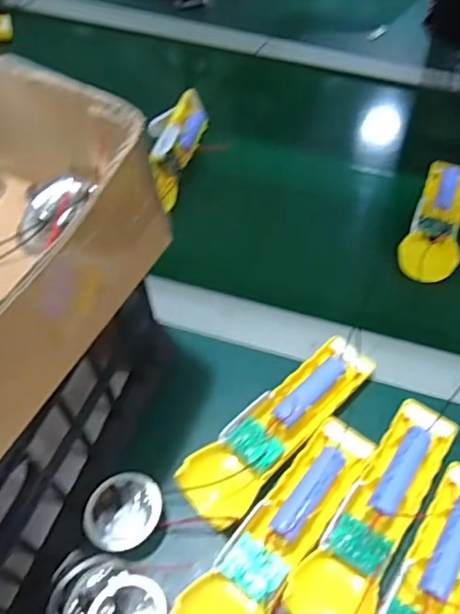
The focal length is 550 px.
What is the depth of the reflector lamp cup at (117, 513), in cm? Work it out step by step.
Edge pixels: (123, 472), (123, 553)
Real size ≈ 5.1 cm
Apparent size = 553 - 472 = 81 px
Distance = focal length × real size / apparent size = 550 × 5.1 / 81 = 34.6 cm
